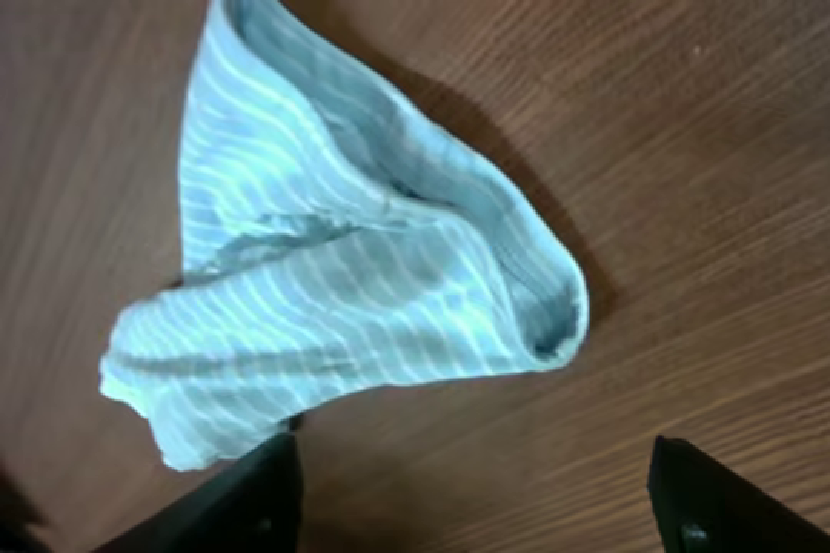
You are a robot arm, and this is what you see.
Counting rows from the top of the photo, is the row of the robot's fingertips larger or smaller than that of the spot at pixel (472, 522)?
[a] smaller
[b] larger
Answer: a
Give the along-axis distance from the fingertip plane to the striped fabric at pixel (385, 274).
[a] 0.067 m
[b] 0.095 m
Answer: b
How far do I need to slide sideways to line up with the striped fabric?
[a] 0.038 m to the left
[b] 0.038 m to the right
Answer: a
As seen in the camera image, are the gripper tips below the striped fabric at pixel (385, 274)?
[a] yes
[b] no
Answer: a
